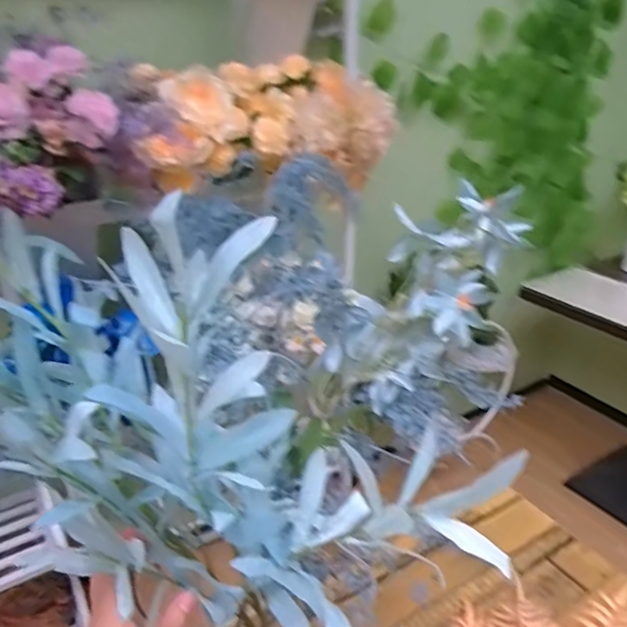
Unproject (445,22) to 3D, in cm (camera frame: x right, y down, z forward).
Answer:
(33.6, -74.3, 149.8)

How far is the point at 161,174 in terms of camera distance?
0.899 meters

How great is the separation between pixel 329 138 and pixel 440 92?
68.8cm

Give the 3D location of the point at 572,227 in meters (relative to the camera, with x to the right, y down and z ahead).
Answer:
(0.908, -0.298, 2.021)

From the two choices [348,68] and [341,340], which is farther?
[348,68]

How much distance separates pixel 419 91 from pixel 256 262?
127.7cm

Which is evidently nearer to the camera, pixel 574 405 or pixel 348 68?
pixel 348 68

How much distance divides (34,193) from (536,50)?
1.514 metres

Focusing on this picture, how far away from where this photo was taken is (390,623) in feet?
2.672

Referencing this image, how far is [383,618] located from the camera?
2.691ft

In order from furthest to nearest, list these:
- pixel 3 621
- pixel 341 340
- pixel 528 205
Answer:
pixel 528 205
pixel 3 621
pixel 341 340

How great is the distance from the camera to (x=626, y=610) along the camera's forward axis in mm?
743

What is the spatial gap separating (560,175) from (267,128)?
4.098 ft

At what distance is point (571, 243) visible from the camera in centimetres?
204.4

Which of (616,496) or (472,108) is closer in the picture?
(472,108)

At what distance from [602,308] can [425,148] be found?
779mm

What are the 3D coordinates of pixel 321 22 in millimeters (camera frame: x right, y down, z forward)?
(16, -622, 1241)

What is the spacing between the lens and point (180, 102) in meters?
0.852

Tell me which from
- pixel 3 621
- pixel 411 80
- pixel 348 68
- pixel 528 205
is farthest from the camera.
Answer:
pixel 528 205

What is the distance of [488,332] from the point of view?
1845 millimetres

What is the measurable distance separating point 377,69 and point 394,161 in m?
0.245

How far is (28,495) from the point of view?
4.372 ft

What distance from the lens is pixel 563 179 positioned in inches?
73.73
